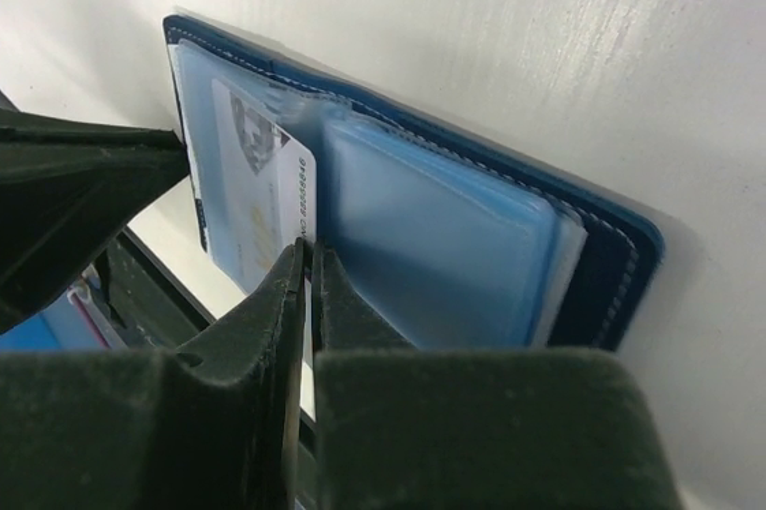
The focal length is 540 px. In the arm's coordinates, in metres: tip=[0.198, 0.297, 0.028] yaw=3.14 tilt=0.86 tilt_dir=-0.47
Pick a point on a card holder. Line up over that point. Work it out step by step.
Card holder: at (473, 247)
Going straight down, the gripper lands at: (350, 233)
Gap right in the image: about 0.046 m
Gap up in the image: about 0.024 m, after correcting for the viewing angle (in raw pixels, the point is below the landing spot)
Image right, in the arm's axes = (cos(yaw), sin(yaw)) = (cos(3.14), sin(3.14)) = (-1.000, 0.002)
Image up, in the arm's axes = (-sin(yaw), cos(yaw)) = (-0.002, -1.000)
Move = gap right * image right + gap up * image up = 0.046 * (-1.000, 0.002) + 0.024 * (-0.002, -1.000) = (-0.046, -0.024) m
New position = tip + move = (0.198, 0.297) + (-0.046, -0.024) = (0.152, 0.273) m
Distance to move = sqrt((-0.046)^2 + (-0.024)^2) = 0.052 m
Already lined up (within 0.02 m)? 0.052 >= 0.02, so no
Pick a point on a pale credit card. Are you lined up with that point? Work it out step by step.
Pale credit card: at (269, 172)
Going straight down, the gripper lands at: (350, 233)
Gap right in the image: about -0.018 m
Gap up in the image: about 0.019 m
Image right, in the arm's axes = (cos(yaw), sin(yaw)) = (cos(3.14), sin(3.14)) = (-1.000, 0.002)
Image up, in the arm's axes = (-sin(yaw), cos(yaw)) = (-0.002, -1.000)
Move = gap right * image right + gap up * image up = -0.018 * (-1.000, 0.002) + 0.019 * (-0.002, -1.000) = (0.018, -0.019) m
New position = tip + move = (0.198, 0.297) + (0.018, -0.019) = (0.216, 0.278) m
Distance to move = sqrt(0.018^2 + (-0.019)^2) = 0.026 m
Lined up (within 0.02 m)? 0.026 >= 0.02, so no
